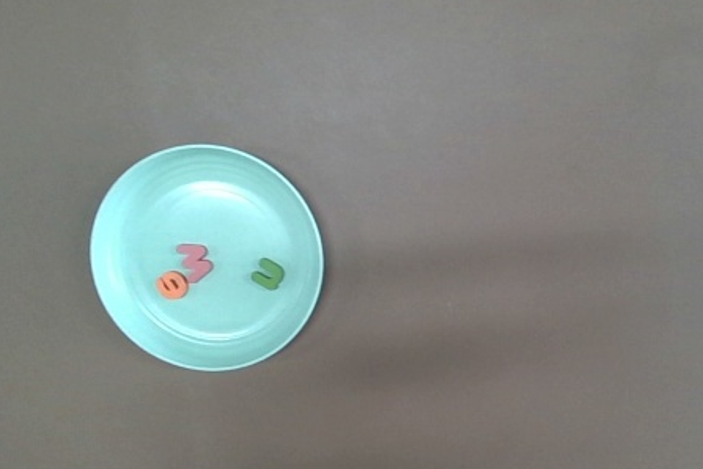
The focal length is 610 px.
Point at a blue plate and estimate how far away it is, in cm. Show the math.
Location: (208, 260)
Opposite edges: (124, 174), (289, 340)
Size in pixels = √((289 - 124)² + (340 - 174)²) = 234 px
Actual size ≈ 19.8 cm
Depth = focal length × actual size / size in pixels = 610 × 19.8 / 234 = 51.6 cm
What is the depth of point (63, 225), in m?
0.540
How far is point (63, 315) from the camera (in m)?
0.555
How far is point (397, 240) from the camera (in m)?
0.554
